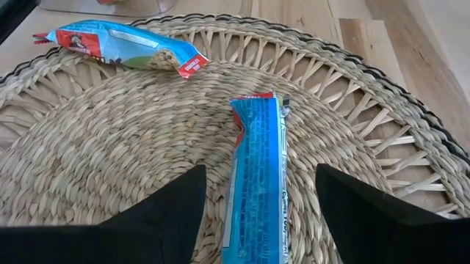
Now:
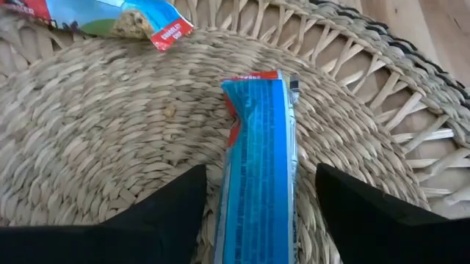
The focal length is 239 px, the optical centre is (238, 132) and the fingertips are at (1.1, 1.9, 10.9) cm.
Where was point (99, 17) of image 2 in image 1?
[138, 55]
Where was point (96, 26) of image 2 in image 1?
[135, 61]
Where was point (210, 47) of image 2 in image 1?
[221, 75]
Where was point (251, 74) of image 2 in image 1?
[253, 95]
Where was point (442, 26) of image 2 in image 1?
[409, 57]
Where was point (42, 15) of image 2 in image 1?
[95, 54]
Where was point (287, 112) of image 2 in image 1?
[279, 120]
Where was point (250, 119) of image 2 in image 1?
[251, 126]
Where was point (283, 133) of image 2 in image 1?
[276, 135]
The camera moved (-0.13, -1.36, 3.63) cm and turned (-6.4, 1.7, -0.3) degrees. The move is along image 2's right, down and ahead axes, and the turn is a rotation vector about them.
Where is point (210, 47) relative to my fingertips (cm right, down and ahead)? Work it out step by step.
In image 1: (221, 75)
Lens distortion: small
With the camera's turn undone = (221, 75) rotated by (6.4, -1.7, 0.3) degrees = (214, 46)
Parallax in x = 214 - 210 = 4 px, too small to triangulate
Depth by eye ≈ 15.0 cm
Right of the camera = (x - centre x) × depth / focal length = (210 - 238) × 15.0 / 239 = -1.8 cm
Down from the camera = (y - centre y) × depth / focal length = (47 - 132) × 15.0 / 239 = -5.3 cm
Offset = (right, down, depth) - fingertips = (-1.8, -5.3, 15.0) - (1.1, 1.9, 10.9) = (-2.9, -7.2, 4.1) cm
Is that point where the fingertips would close? no
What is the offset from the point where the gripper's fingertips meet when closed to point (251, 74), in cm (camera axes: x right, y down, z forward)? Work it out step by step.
In image 1: (253, 95)
Lens distortion: small
With the camera's turn undone = (253, 95) rotated by (6.4, -1.7, 0.3) degrees = (246, 67)
Parallax in y = 67 - 74 = -7 px, too small to triangulate
Depth by eye ≈ 12.9 cm
Right of the camera = (x - centre x) × depth / focal length = (251 - 238) × 12.9 / 239 = 0.7 cm
Down from the camera = (y - centre y) × depth / focal length = (74 - 132) × 12.9 / 239 = -3.1 cm
Offset = (right, down, depth) - fingertips = (0.7, -3.1, 12.9) - (1.1, 1.9, 10.9) = (-0.4, -5.0, 2.0) cm
Is that point where the fingertips would close? no
